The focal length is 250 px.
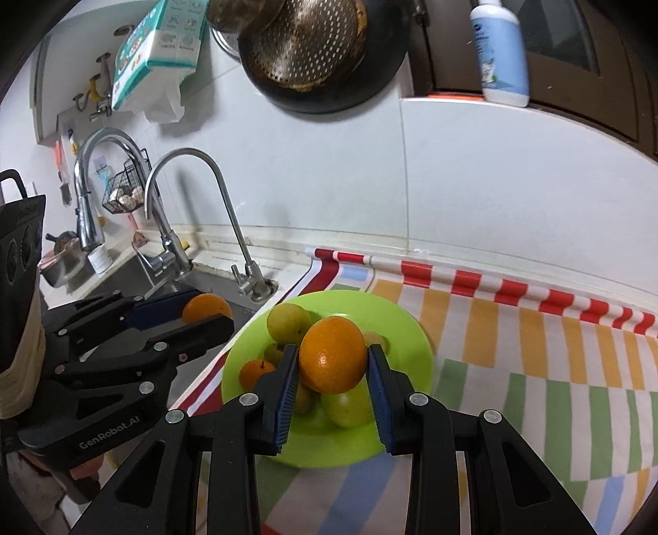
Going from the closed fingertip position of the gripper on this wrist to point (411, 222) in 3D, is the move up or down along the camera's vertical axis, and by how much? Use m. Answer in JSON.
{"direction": "up", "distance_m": 0.116}

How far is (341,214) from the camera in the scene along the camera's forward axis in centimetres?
36.2

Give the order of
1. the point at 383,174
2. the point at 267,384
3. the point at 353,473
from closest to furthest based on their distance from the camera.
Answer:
the point at 267,384, the point at 353,473, the point at 383,174

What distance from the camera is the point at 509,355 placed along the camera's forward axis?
0.737ft

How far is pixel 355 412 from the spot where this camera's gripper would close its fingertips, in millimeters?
85

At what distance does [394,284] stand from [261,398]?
0.301 m

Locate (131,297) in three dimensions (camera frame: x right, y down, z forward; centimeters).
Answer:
(-13.7, 1.0, 13.3)

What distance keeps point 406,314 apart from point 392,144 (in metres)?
0.201

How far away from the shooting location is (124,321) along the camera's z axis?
4.89 inches

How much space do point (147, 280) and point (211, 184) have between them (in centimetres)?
33.8

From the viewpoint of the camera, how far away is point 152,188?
20.5 cm

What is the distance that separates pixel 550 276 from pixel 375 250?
25.8 centimetres

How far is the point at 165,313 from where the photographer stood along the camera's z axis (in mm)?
142

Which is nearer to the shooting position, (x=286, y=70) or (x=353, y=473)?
(x=353, y=473)

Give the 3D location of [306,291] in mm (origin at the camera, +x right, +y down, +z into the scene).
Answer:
(-40, 13, 377)

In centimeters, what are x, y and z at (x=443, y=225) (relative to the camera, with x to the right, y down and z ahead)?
(14.2, -7.4, 29.6)

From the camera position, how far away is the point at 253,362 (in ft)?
0.756

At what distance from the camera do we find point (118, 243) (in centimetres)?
75.7

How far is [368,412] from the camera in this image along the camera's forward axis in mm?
184

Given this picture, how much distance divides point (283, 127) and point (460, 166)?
244 millimetres

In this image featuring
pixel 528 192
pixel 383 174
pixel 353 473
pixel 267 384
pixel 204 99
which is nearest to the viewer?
pixel 267 384

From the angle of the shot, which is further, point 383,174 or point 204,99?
point 204,99

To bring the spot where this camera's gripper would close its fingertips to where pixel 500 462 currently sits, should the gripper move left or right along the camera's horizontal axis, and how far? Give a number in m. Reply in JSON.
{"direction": "right", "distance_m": 0.044}

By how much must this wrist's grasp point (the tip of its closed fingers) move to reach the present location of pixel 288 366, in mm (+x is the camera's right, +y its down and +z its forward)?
(-19, -2, -30)

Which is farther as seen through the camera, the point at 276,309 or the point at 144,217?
the point at 144,217

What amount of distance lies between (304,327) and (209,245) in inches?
16.30

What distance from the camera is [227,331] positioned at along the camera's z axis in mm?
139
